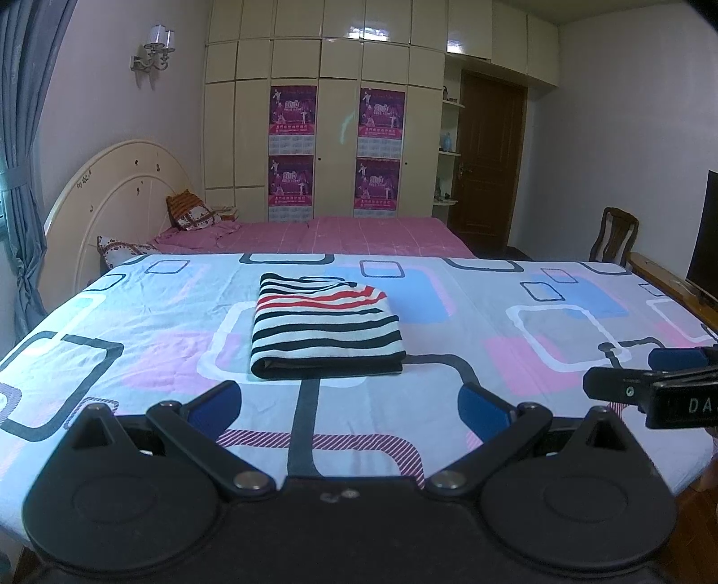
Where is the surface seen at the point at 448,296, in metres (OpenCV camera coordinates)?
(0.200, -0.017, 0.671)

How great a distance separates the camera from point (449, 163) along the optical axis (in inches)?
116.65

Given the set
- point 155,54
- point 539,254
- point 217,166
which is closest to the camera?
point 155,54

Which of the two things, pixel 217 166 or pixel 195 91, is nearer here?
pixel 195 91

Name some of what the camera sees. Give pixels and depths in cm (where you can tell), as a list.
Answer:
- cream headboard (112, 189): 129.8 cm
- patterned bed sheet (449, 342): 52.1 cm
- wardrobe (336, 135): 249.0 cm
- dark screen (704, 234)
- pink cover (314, 234): 189.6 cm
- wooden door (488, 166): 303.8 cm

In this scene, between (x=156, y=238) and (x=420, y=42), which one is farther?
(x=420, y=42)

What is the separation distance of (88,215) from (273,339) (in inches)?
53.82

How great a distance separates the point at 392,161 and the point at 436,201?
583 mm

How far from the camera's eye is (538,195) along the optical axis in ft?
9.730

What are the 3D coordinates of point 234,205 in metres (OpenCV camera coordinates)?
(-0.994, -0.844, 2.619)

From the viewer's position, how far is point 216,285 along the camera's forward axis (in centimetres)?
67.2

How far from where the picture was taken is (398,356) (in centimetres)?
44.7

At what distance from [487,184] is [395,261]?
2.857 metres

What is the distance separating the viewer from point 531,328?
22.49 inches

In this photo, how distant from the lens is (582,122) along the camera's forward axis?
2082mm

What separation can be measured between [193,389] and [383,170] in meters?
2.627

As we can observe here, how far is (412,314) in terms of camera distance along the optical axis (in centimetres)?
60.2

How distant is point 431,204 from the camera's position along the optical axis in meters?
2.834
